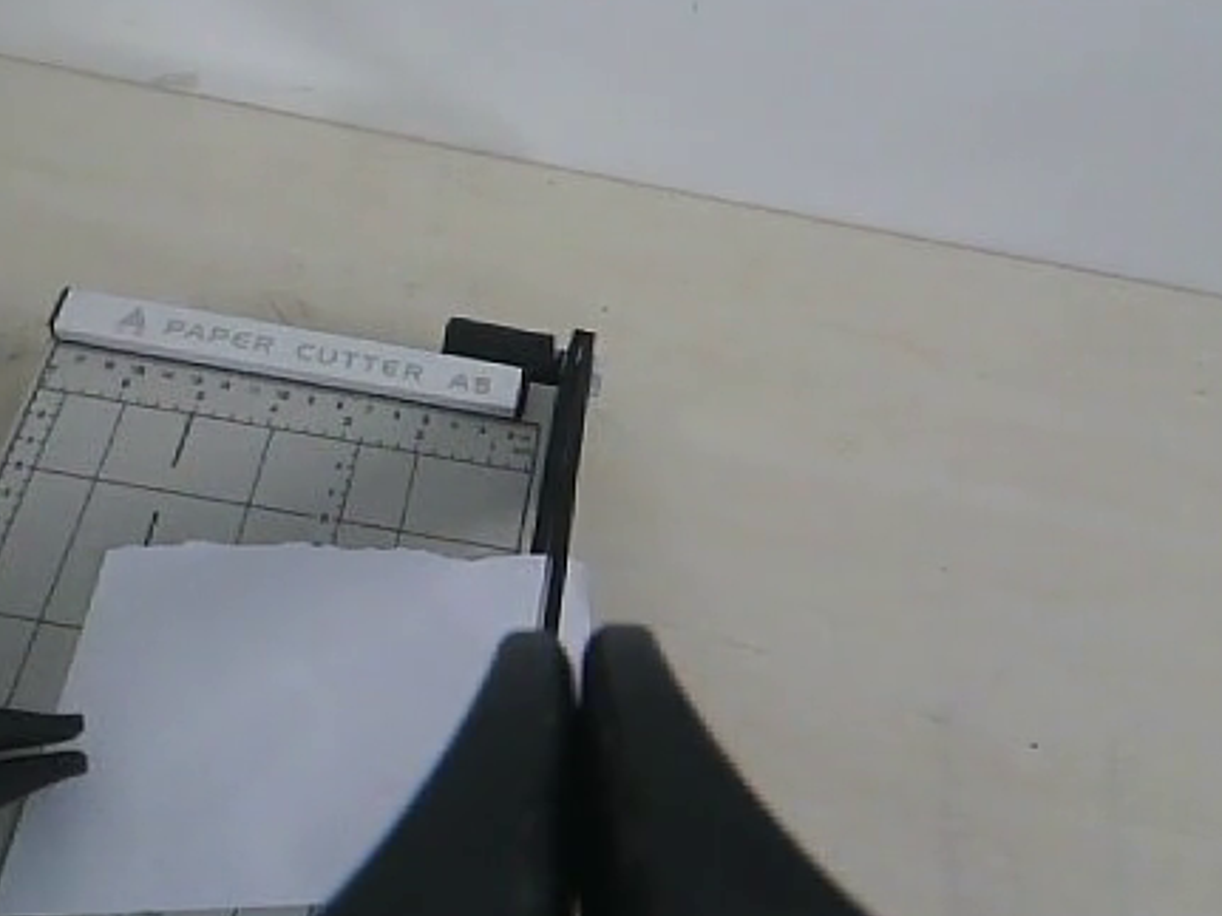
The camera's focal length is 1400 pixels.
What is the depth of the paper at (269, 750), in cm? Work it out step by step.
Real size ≈ 10.7 cm
Endpoints: (269, 548), (269, 903)
Size in the image = 903 − 548 = 355 px
Distance from the camera = focal length × real size / size in the image = 1400 × 10.7 / 355 = 42.2 cm
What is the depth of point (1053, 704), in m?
0.491
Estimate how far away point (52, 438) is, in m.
0.468
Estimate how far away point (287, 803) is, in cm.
40.8
